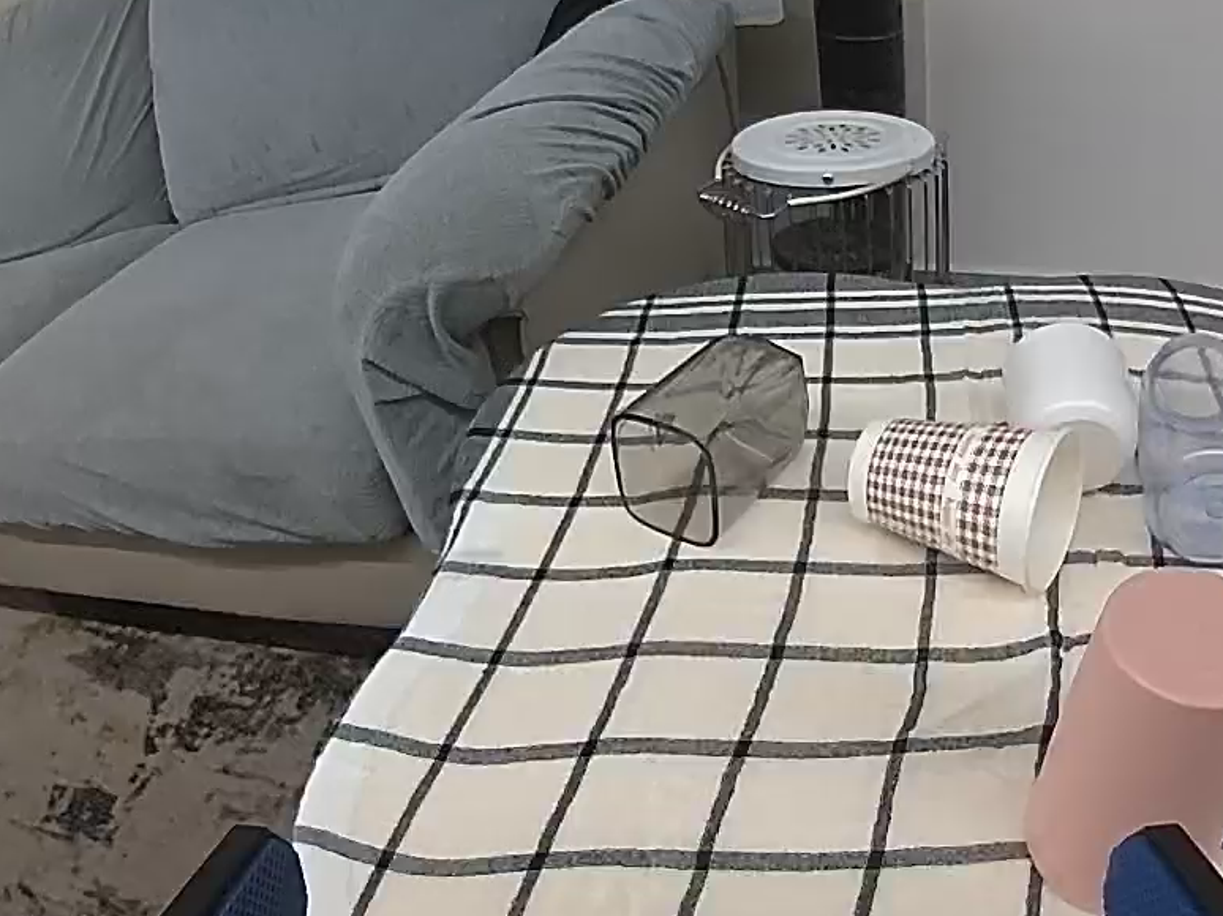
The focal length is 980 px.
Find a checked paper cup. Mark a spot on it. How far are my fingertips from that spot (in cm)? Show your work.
Where the fingertips would meet: at (703, 812), depth ≈ 13.1 cm
Checked paper cup: at (993, 495), depth ≈ 39.2 cm
Forward = object depth - fingertip depth = 39.2 - 13.1 = 26.1 cm
Right of the fingertips ≈ 12.0 cm
Down from the fingertips ≈ -6.1 cm
Distance = √(forward² + right² + down²) = √(26.1² + 12.0² + (-6.1)²) = 29.4 cm
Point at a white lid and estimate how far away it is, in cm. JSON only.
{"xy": [835, 153], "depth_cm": 75.3}
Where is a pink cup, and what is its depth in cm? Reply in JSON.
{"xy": [1159, 738], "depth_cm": 24.8}
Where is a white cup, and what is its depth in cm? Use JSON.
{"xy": [1062, 373], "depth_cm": 44.2}
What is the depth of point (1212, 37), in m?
1.14
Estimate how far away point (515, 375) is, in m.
0.61
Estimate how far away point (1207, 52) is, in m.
1.16
